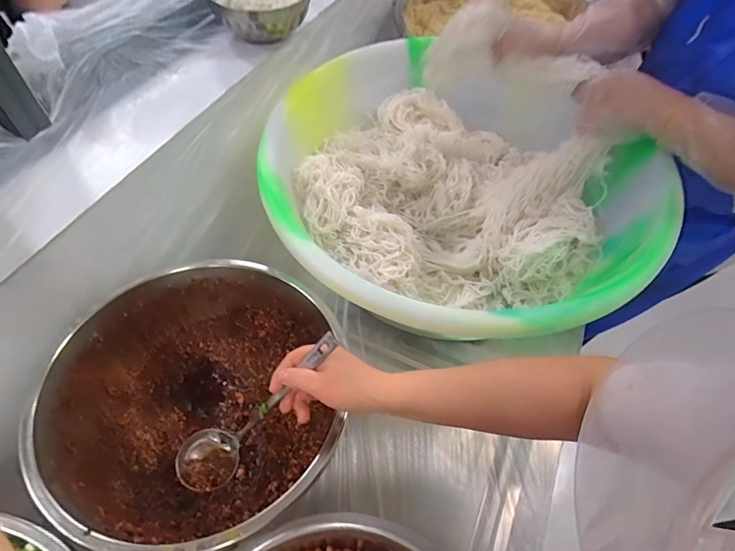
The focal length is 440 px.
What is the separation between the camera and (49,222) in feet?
1.716

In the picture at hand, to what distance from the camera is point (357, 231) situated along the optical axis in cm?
67.4

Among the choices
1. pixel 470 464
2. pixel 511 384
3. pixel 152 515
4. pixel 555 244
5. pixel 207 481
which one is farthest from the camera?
pixel 555 244

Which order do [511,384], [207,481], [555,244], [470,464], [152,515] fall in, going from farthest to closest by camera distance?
[555,244] → [470,464] → [152,515] → [207,481] → [511,384]

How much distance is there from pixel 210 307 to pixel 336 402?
13.14 inches

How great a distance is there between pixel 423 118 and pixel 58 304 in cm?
67.8

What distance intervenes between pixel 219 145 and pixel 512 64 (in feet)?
1.533

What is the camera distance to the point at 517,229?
750 millimetres

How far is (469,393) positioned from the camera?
1.341 feet

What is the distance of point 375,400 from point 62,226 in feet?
1.388

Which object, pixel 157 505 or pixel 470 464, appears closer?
pixel 157 505

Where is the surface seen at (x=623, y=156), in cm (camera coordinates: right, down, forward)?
(41.2, -19.1, 70.9)

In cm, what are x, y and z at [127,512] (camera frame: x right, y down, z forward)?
(-28.6, 28.1, 52.3)

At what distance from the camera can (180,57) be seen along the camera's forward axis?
0.709 meters

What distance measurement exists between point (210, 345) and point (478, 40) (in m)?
0.600

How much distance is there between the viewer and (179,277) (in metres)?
0.603

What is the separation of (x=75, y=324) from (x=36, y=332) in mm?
40

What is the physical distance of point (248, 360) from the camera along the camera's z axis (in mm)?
629

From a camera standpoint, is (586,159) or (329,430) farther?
(586,159)

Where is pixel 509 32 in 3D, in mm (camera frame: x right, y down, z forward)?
(214, -368, 665)

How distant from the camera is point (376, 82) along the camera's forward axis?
864 millimetres

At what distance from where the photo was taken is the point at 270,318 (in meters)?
0.631
